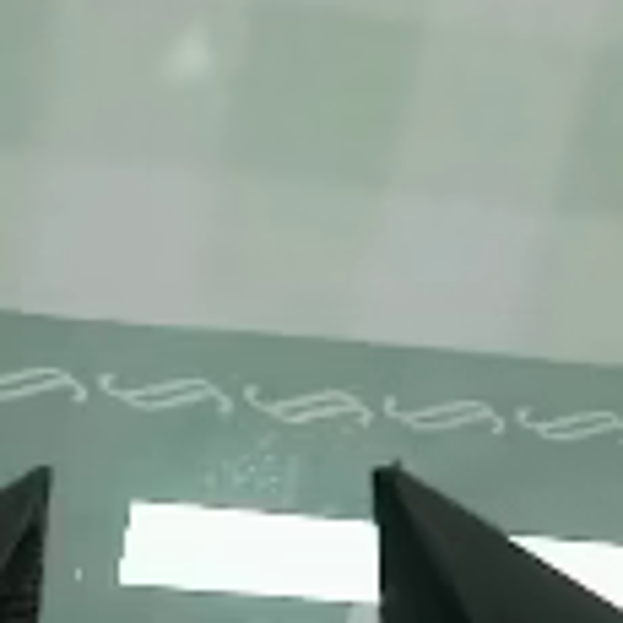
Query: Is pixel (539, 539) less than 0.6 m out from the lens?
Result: Yes.
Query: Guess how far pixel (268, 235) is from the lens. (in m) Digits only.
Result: 0.291
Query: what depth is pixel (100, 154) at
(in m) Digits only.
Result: 0.275
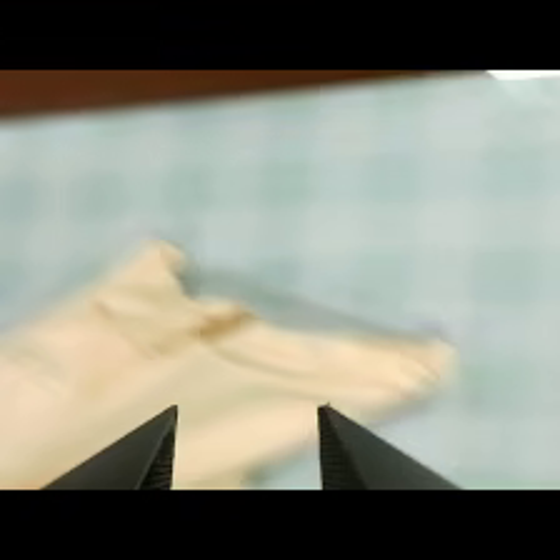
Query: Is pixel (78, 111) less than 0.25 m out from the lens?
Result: No.
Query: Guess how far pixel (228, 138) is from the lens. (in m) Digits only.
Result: 0.456
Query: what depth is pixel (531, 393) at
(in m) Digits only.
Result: 0.365
